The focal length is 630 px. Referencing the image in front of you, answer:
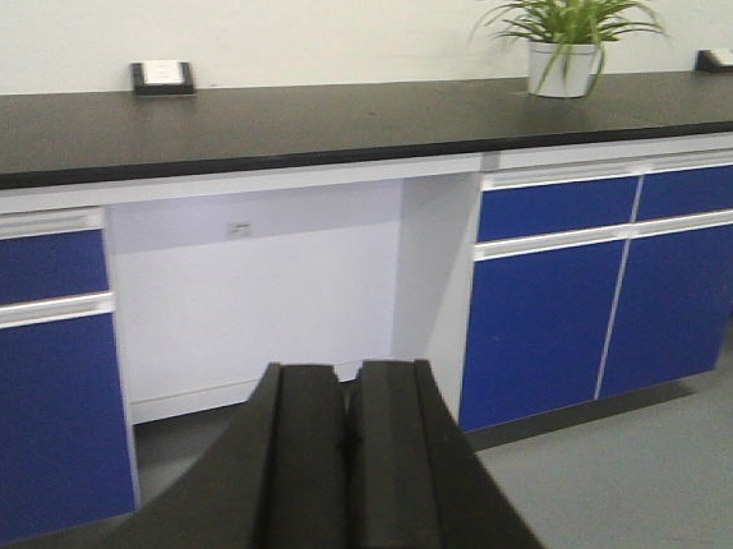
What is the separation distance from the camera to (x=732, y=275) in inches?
61.20

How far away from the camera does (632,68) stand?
6.618ft

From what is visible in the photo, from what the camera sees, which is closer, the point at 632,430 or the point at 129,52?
the point at 129,52

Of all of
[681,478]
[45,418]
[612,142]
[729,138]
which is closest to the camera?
[45,418]

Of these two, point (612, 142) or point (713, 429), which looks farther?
point (713, 429)

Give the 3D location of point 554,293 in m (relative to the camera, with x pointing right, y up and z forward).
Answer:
(0.400, -0.039, 1.359)

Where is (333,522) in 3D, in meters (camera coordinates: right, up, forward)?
(-0.004, -0.031, 0.080)

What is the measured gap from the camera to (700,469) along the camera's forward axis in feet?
4.785

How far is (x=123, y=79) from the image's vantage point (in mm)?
1501

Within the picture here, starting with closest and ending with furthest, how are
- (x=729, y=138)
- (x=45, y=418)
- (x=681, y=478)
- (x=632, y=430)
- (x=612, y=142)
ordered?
(x=45, y=418) < (x=612, y=142) < (x=729, y=138) < (x=681, y=478) < (x=632, y=430)

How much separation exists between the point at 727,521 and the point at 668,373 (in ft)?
1.275

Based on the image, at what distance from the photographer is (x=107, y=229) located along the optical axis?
0.991 m

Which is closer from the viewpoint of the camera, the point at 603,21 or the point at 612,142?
the point at 612,142

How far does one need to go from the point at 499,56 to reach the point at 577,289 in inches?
32.29

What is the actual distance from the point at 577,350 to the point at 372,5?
1.012 metres

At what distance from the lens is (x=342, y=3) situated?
161.2 cm

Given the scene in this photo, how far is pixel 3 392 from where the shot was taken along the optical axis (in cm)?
100.8

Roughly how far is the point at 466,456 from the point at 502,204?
1164mm

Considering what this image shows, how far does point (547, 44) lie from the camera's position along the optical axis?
4.915 ft

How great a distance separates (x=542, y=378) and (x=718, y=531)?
43.0 cm

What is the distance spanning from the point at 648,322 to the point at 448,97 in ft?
2.312

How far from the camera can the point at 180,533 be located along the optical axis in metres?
0.070

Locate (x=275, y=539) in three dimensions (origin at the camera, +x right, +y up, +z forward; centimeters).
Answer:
(-1.1, -3.2, 7.8)
